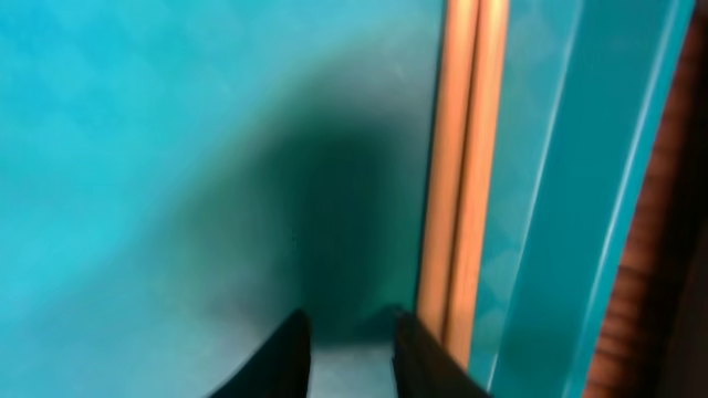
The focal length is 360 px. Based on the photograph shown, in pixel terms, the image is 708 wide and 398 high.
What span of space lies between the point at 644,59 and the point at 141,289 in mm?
139

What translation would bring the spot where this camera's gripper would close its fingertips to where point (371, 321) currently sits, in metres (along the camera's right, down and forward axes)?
(0.006, 0.000, 0.005)

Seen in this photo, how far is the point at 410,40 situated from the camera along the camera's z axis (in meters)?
0.091

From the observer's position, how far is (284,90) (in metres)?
0.092

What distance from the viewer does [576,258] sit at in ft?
0.293

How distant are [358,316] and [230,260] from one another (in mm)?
38

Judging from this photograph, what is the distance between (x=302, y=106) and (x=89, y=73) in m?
0.056

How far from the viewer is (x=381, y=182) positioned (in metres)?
0.095

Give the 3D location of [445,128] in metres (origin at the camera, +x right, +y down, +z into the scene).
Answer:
(0.024, -0.017, 0.091)

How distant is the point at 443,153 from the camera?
9.2cm

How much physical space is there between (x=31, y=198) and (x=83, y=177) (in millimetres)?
15

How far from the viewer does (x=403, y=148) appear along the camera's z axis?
0.308 feet

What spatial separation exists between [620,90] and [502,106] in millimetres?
26

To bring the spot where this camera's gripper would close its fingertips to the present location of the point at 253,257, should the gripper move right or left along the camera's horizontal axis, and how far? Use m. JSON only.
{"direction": "left", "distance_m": 0.026}

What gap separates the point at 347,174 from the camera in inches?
3.74

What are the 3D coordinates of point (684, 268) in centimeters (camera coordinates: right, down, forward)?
(8.9, 1.9, 9.5)

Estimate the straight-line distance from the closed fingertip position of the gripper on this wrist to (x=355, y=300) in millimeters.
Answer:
8

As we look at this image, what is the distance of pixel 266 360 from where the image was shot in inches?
2.59

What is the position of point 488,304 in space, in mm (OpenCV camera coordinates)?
(38, 30, 100)

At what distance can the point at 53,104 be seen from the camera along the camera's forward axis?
9.3 cm
